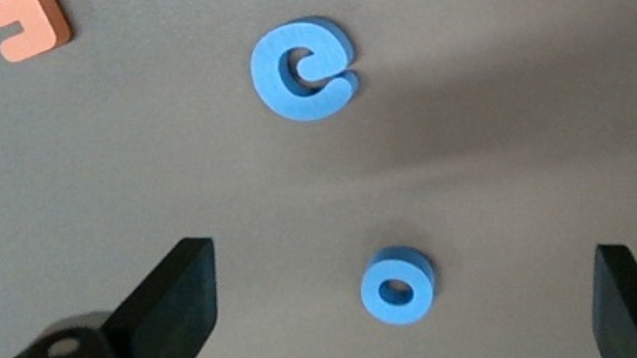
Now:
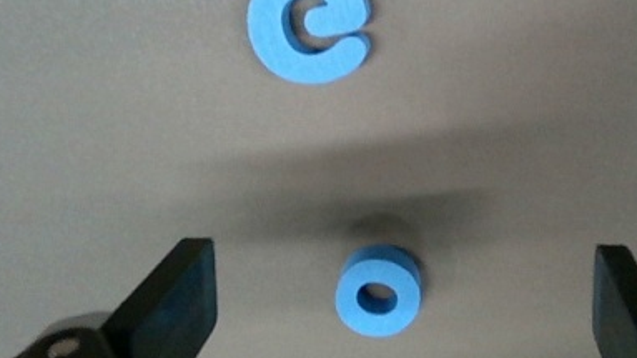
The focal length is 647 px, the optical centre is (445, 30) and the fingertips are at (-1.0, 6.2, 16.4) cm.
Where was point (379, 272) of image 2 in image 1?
[396, 270]
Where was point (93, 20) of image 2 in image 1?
[134, 86]
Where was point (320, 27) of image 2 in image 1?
[311, 73]
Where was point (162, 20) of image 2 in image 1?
[186, 80]
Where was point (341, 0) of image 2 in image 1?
[325, 49]
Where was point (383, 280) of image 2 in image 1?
[400, 277]
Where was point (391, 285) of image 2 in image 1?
[407, 281]
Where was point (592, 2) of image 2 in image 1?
[547, 18]
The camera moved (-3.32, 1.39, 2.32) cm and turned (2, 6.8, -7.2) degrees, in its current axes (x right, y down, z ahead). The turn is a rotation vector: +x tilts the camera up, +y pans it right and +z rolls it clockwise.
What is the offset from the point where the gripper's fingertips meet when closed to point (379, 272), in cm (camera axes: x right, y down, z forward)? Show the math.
Same point in image 1: (396, 270)
Lens distortion: small
With the camera's turn undone = (396, 270) rotated by (-2, -6.8, 7.2) degrees = (284, 288)
Shift in x = 284 - 379 = -95 px
Pixels from centre = 284 - 445 = -161 px
Depth = (focal length * move right - pixels from centre * move ahead) / shift = (647 * (-3.32) - (-161) * 2.32) / (-95) = (-2148.04 - (-373.52)) / (-95) = -1774.52 / (-95) = 18.7 cm
Right of the camera = (x - centre x) * depth / focal length = (379 - 445) * 18.7 / 647 = -1.9 cm
Down from the camera = (y - centre y) * depth / focal length = (272 - 30) * 18.7 / 647 = 7.0 cm
Offset = (right, down, depth) - fingertips = (-1.9, 7.0, 18.7) - (-1.0, 6.2, 16.4) = (-0.9, 0.8, 2.3) cm
Would closing now pinch that exact spot? no
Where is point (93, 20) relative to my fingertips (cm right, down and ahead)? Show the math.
Same point in image 1: (134, 86)
Lens distortion: small
With the camera's turn undone = (134, 86) rotated by (-2, -6.8, 7.2) degrees = (26, 66)
Shift in x = 26 - 93 = -67 px
Pixels from centre = 26 - 445 = -419 px
Depth = (focal length * move right - pixels from centre * move ahead) / shift = (647 * (-3.32) - (-419) * 2.32) / (-67) = (-2148.04 - (-972.08)) / (-67) = -1175.96 / (-67) = 17.6 cm
Right of the camera = (x - centre x) * depth / focal length = (93 - 445) * 17.6 / 647 = -9.6 cm
Down from the camera = (y - centre y) * depth / focal length = (20 - 30) * 17.6 / 647 = -0.3 cm
Offset = (right, down, depth) - fingertips = (-9.6, -0.3, 17.6) - (-1.0, 6.2, 16.4) = (-8.6, -6.5, 1.2) cm
Would closing now pinch that exact spot? no
